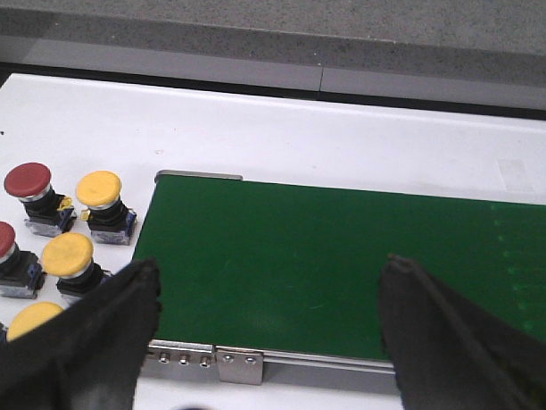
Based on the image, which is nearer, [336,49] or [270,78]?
[336,49]

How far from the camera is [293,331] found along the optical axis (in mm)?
315

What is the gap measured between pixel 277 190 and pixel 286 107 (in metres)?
0.205

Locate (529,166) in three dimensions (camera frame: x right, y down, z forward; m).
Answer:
(0.298, -0.045, 0.513)

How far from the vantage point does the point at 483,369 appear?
73 millimetres

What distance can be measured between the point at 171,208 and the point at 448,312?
314mm

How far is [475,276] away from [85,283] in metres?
0.311

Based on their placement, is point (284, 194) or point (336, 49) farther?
point (336, 49)

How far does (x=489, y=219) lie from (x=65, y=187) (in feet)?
1.376

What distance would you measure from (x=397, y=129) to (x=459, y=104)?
0.318ft

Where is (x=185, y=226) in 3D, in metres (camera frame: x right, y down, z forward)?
(-0.073, 0.018, 0.365)

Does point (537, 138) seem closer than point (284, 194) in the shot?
No

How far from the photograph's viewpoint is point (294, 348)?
1.011 ft

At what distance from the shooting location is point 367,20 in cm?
51.2

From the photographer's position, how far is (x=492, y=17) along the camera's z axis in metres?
0.523

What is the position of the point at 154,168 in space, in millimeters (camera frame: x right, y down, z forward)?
(-133, -41, 492)

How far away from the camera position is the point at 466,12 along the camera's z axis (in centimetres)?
52.6

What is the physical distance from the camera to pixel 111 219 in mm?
400

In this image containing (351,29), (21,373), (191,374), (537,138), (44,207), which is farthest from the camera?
(537,138)

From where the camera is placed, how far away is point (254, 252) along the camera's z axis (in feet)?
1.156

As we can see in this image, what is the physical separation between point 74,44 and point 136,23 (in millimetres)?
96

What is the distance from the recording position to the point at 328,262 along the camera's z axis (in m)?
0.350

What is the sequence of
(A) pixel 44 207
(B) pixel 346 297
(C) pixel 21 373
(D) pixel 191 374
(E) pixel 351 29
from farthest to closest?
(E) pixel 351 29 → (A) pixel 44 207 → (D) pixel 191 374 → (B) pixel 346 297 → (C) pixel 21 373
